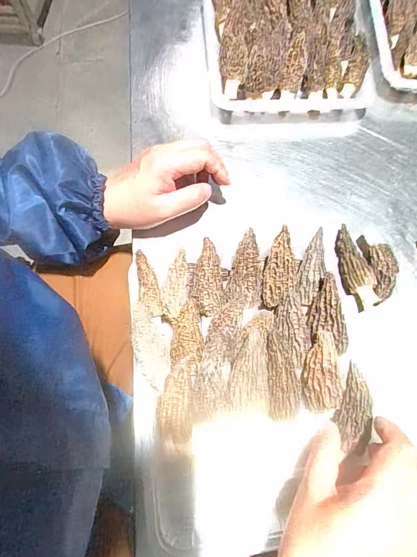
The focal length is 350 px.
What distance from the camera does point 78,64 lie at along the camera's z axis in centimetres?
150.9

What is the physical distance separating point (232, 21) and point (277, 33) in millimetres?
62

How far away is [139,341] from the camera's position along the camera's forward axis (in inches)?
11.58

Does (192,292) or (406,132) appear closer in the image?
(192,292)

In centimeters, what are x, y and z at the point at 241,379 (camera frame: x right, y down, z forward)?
(2.8, 8.5, 29.5)

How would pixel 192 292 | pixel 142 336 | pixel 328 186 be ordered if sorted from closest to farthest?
pixel 142 336 → pixel 192 292 → pixel 328 186

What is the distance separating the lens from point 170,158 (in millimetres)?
336

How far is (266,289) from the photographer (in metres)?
0.333

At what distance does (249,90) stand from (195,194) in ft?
0.571

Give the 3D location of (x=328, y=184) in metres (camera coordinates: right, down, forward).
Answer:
(0.148, -0.116, 0.429)

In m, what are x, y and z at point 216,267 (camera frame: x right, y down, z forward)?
(0.008, -0.010, 0.337)

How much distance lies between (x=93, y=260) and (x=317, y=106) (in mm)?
345

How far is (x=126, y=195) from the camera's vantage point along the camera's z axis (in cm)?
35.5

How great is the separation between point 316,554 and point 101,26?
1874mm

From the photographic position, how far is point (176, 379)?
288mm

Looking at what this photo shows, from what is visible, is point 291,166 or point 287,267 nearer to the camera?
point 287,267

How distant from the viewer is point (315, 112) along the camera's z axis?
0.458 metres

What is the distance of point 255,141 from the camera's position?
449 millimetres

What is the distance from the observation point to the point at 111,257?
16.57 inches

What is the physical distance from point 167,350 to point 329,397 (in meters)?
0.145

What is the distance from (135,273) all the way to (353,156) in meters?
0.317

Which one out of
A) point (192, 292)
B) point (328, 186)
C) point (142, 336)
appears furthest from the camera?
point (328, 186)
